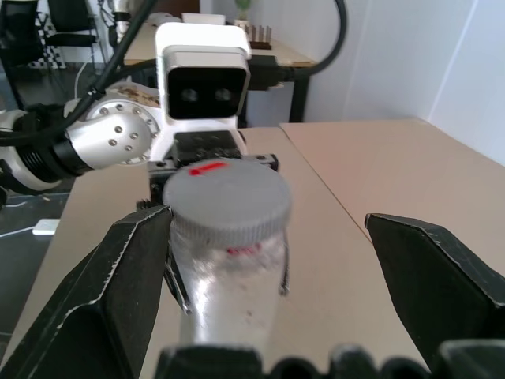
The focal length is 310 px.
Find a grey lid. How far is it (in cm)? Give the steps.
Position in the image: (232, 204)
Edges: (164, 202), (290, 202)
Size in pixels = 290 − 164 = 126 px
Real size ≈ 4.6 cm
Distance = focal length × real size ÷ size in pixels = 310 × 4.6 ÷ 126 = 11.3 cm
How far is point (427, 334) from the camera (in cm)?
7.4
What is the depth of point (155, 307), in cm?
8.3
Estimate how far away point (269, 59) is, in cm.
17.3
